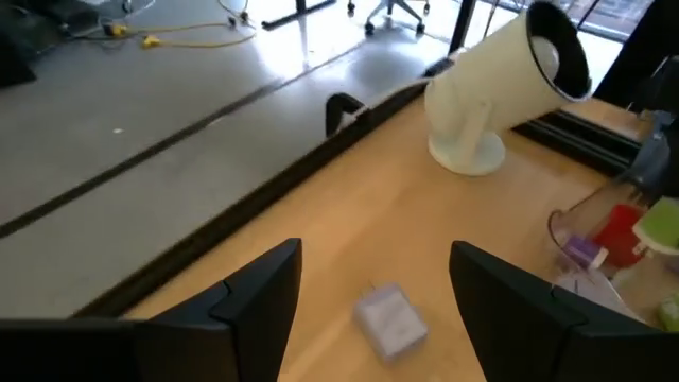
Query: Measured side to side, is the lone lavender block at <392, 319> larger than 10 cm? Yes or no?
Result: no
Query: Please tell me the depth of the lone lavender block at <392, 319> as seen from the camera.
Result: The lone lavender block at <392, 319> lies at roughly 29.5 cm from the camera.
